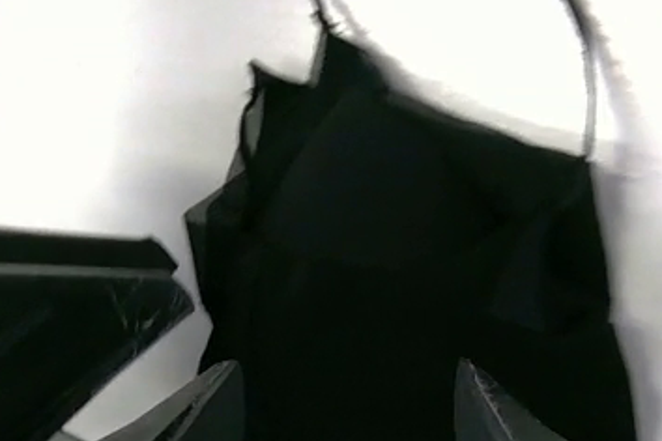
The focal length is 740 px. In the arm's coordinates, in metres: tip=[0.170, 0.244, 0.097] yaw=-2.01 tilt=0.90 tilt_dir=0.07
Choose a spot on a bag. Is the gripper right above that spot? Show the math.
Bag: at (384, 240)
Going straight down, the gripper lands at: (475, 337)
Gap right in the picture ≈ -0.028 m
Gap up in the picture ≈ 0.026 m
Picture right, in the arm's axes = (cos(yaw), sin(yaw)) = (cos(-2.01), sin(-2.01)) = (-0.425, -0.905)
Picture up, in the arm's axes = (-sin(yaw), cos(yaw)) = (0.905, -0.425)
Move = gap right · picture right + gap up · picture up = -0.028 · (-0.425, -0.905) + 0.026 · (0.905, -0.425) = (0.035, 0.014) m
Goal = tip + move = (0.170, 0.244) + (0.035, 0.014) = (0.205, 0.258) m
Distance to move = √(0.035² + 0.014²) = 0.038 m
Lined up (within 0.02 m)? 0.038 ≥ 0.02, so no
